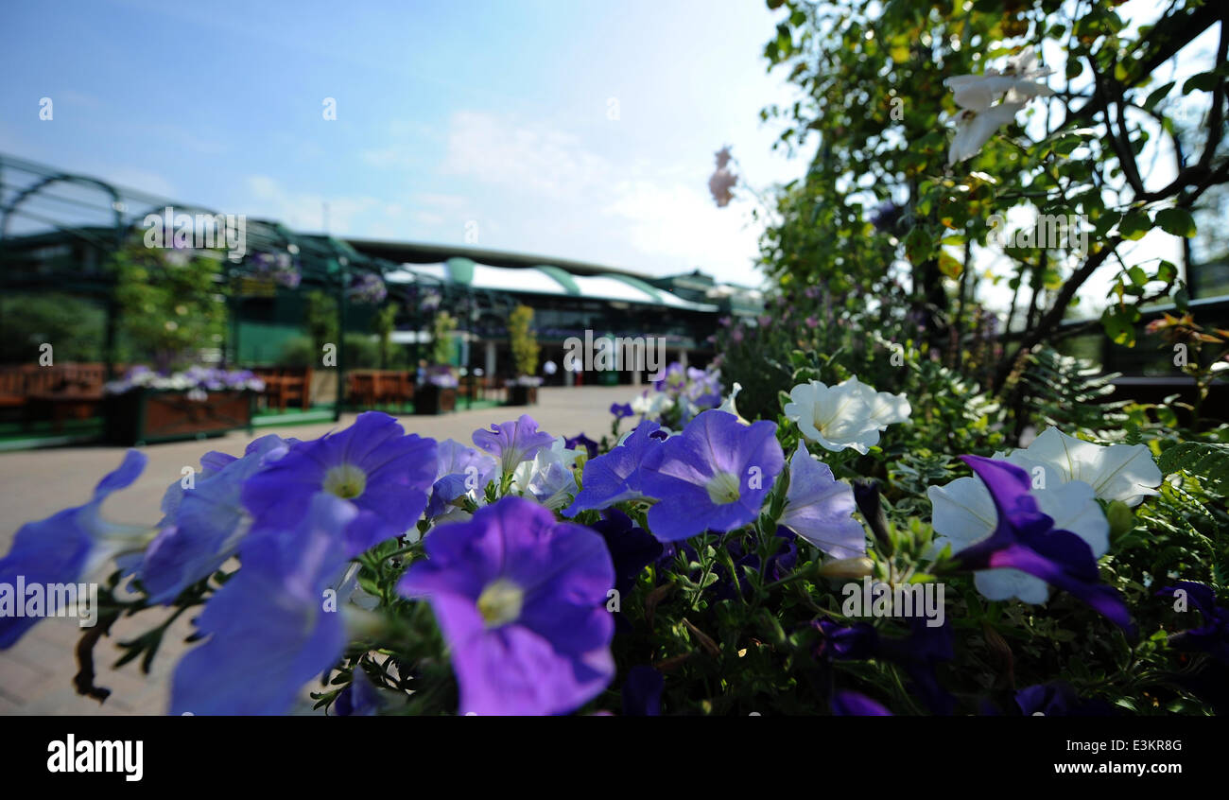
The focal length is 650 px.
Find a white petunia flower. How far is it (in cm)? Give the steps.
Position in the image: (981, 521)
Edges: (934, 528), (1109, 530)
Size in pixels = sqrt((1109 - 934)**2 + (530 - 528)**2) = 175 px
True size ~ 6.8 cm
Distance from the camera = focal length * true size / size in pixels = 650 * 6.8 / 175 = 25.3 cm
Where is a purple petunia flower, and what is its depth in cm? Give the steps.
Position in the image: (520, 607)
Edges: (474, 516), (572, 710)
Size in pixels = sqrt((572 - 474)**2 + (710 - 516)**2) = 217 px
True size ~ 7.7 cm
Distance from the camera = focal length * true size / size in pixels = 650 * 7.7 / 217 = 23.1 cm
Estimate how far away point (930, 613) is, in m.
0.251
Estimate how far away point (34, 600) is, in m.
0.238
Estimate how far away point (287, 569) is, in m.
0.224
